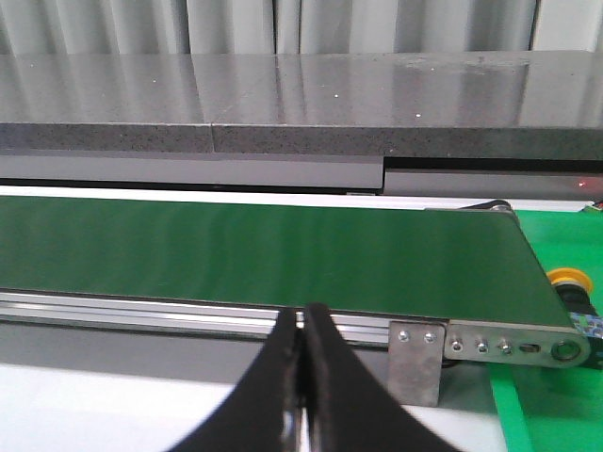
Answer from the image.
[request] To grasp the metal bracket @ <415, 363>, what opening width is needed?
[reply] About 0.033m, judging by the image.
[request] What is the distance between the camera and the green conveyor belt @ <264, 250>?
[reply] It's 0.367m away.
